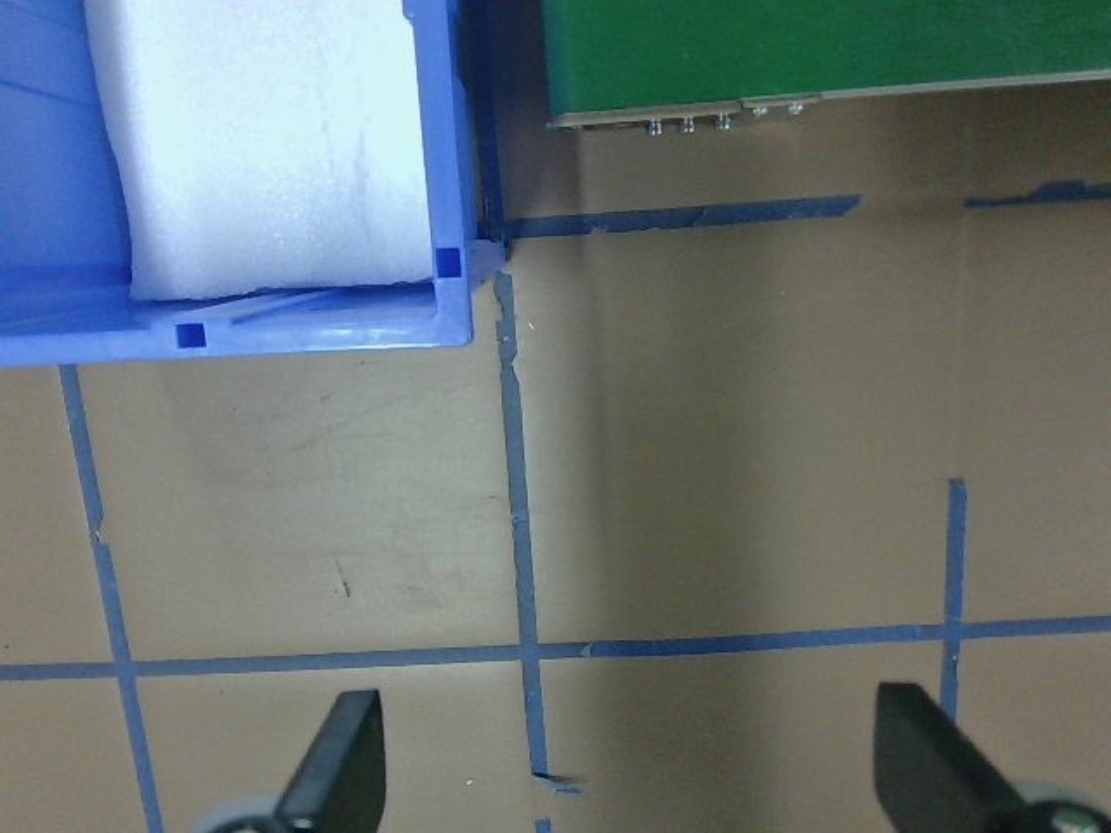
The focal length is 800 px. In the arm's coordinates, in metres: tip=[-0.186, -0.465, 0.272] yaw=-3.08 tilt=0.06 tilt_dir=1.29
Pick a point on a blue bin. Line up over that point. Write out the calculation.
Blue bin: at (66, 311)
Going straight down, the gripper lands at: (597, 436)
Gap right in the image ≈ -0.235 m
Gap up in the image ≈ 0.075 m
Image right, in the arm's axes = (cos(yaw), sin(yaw)) = (cos(-3.08), sin(-3.08)) = (-0.998, -0.062)
Image up, in the arm's axes = (-sin(yaw), cos(yaw)) = (0.062, -0.998)
Move = gap right × image right + gap up × image up = -0.235 × (-0.998, -0.062) + 0.075 × (0.062, -0.998) = (0.239, -0.060) m
Goal = tip + move = (-0.186, -0.465) + (0.239, -0.060) = (0.053, -0.525) m
Distance to move = √(0.239² + (-0.060)²) = 0.246 m
Lined up already (within 0.02 m)? 0.246 ≥ 0.02, so no
